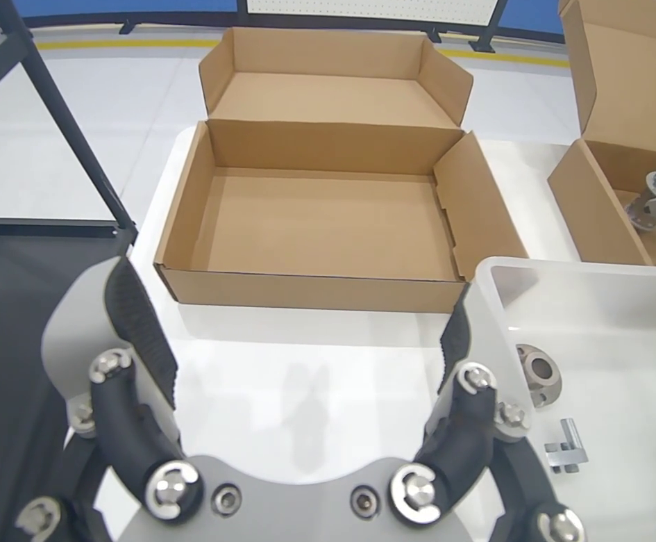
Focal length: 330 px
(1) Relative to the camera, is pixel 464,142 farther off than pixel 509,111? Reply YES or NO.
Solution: NO
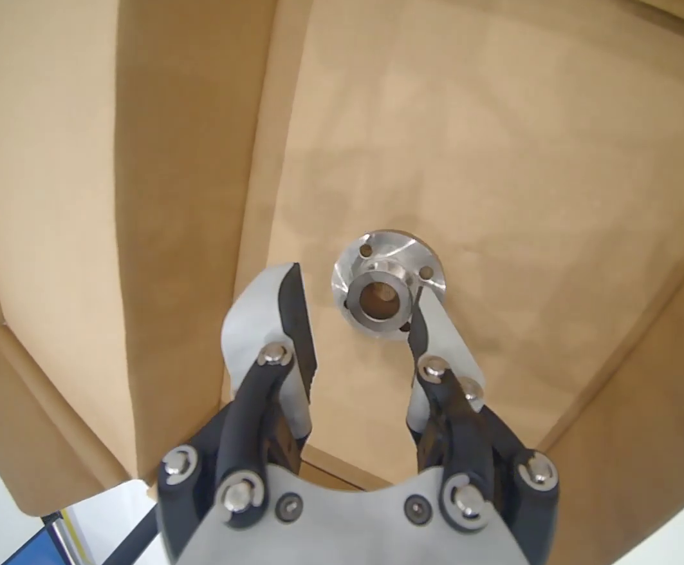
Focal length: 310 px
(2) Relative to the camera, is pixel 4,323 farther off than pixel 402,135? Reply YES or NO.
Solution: YES
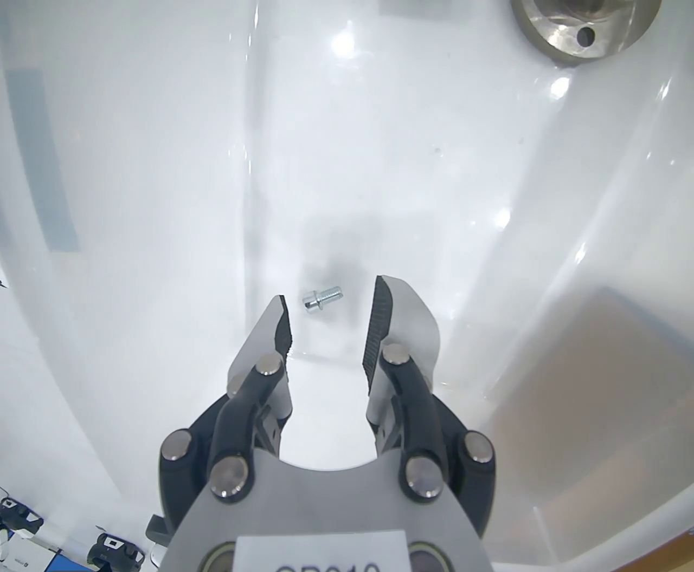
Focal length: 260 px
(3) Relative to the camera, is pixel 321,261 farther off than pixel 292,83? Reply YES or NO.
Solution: YES
